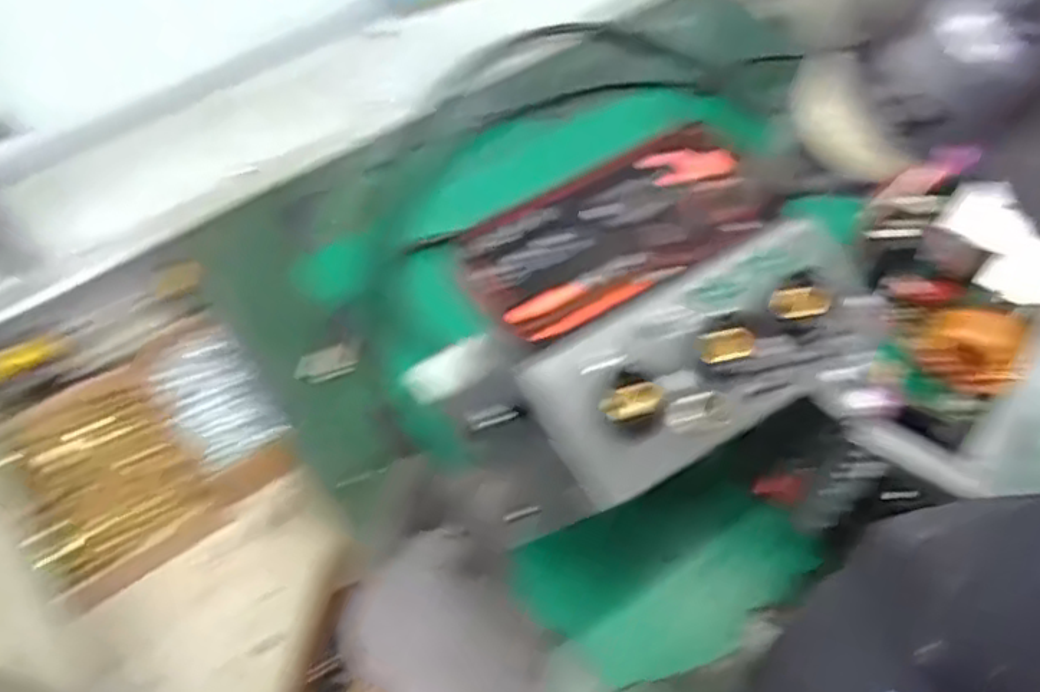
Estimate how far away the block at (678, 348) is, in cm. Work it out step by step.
Edges: (552, 450), (861, 283)
Actual size ≈ 15.4 cm
Size in pixels = sqrt((861 - 552)^2 + (450 - 283)^2) = 351 px
Focal length ≈ 870 px
Depth = focal length * actual size / size in pixels = 870 * 15.4 / 351 = 38.2 cm
